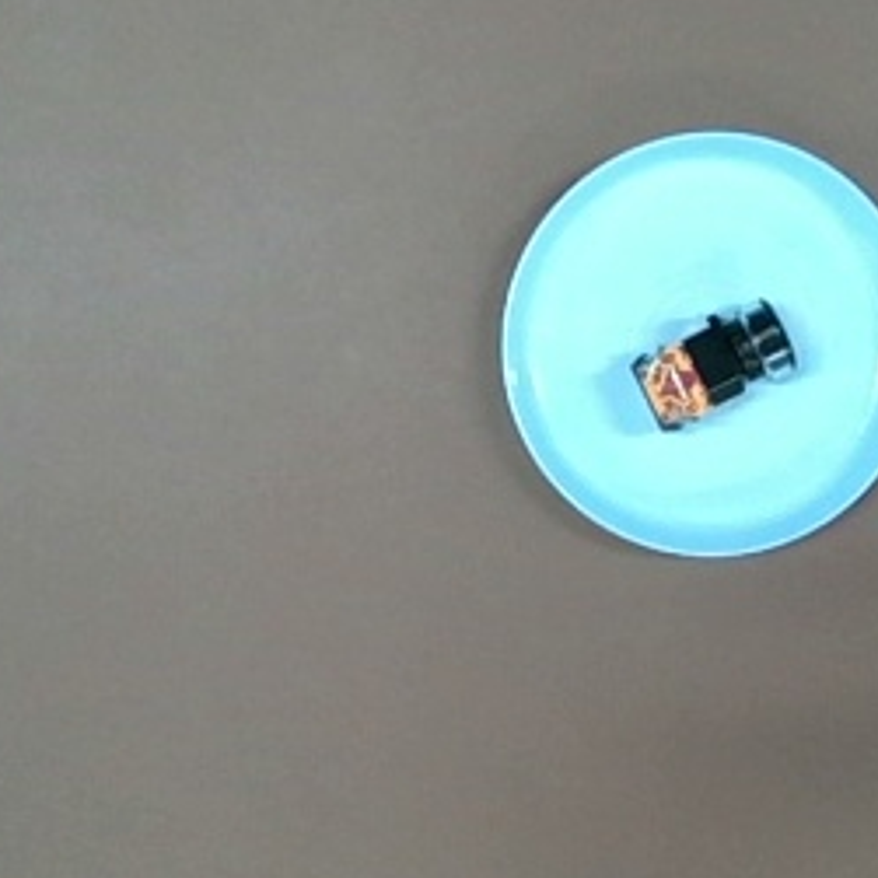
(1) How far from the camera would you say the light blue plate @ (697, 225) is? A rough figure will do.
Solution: Approximately 61 centimetres.
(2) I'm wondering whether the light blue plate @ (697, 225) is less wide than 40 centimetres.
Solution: yes
